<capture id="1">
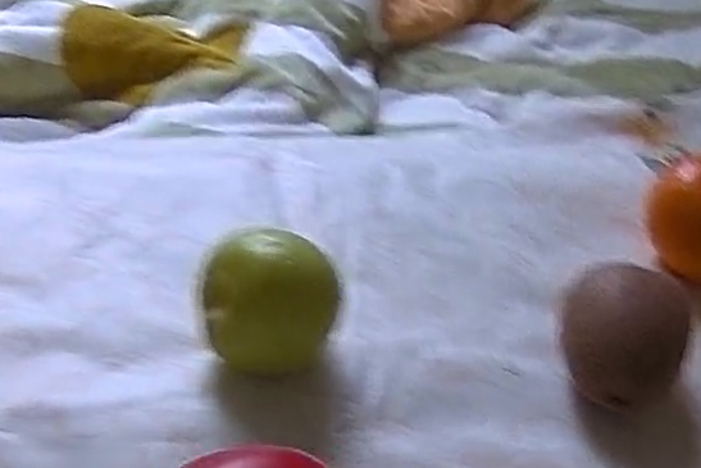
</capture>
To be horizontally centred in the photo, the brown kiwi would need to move left.
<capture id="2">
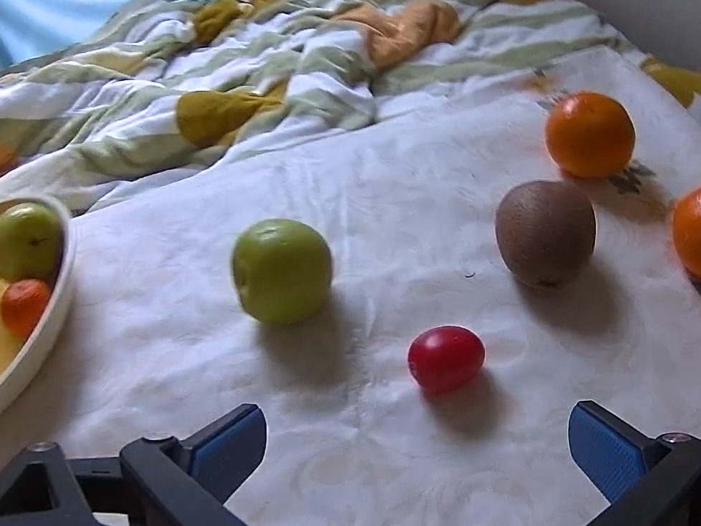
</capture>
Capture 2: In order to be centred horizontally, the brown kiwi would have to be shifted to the left.
